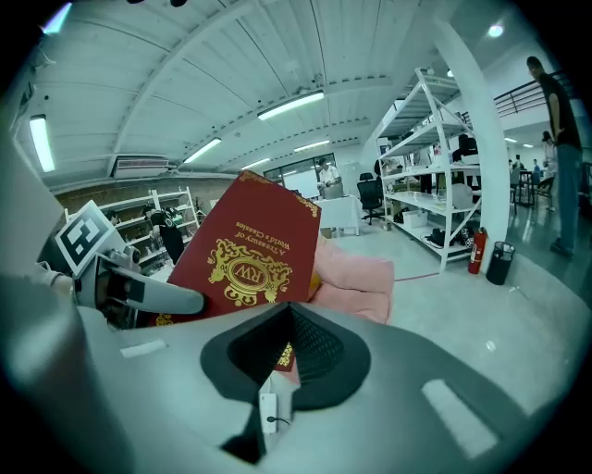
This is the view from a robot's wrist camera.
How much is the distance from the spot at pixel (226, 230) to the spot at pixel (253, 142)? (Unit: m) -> I get 4.470 meters.
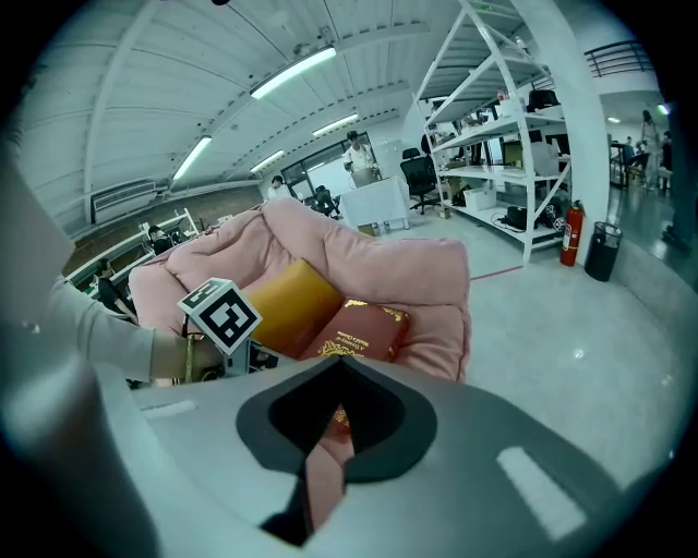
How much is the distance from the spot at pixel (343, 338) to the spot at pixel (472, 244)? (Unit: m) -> I get 1.588 meters.
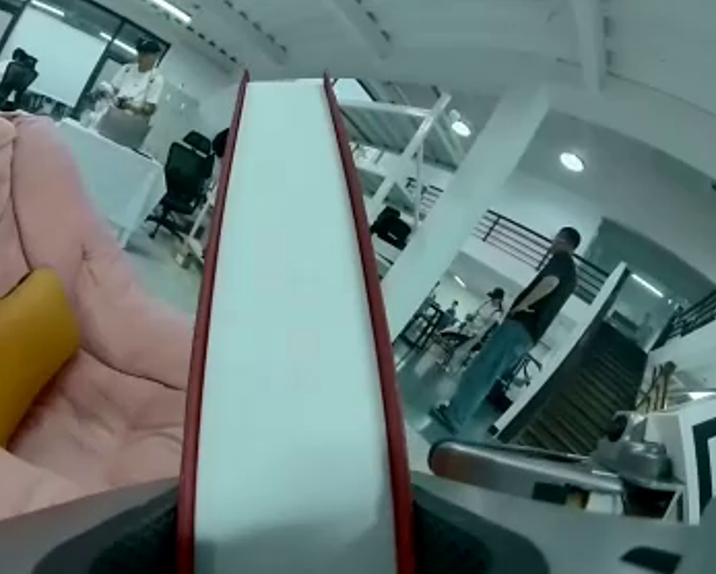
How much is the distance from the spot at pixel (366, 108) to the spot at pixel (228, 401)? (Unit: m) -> I get 2.281 meters.
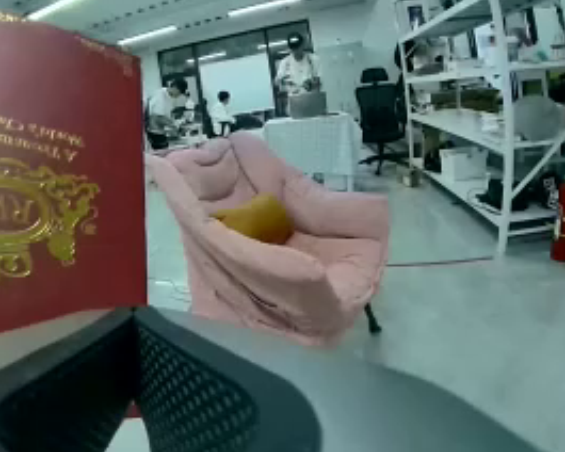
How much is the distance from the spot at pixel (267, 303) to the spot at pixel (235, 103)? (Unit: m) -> I get 4.783 meters.
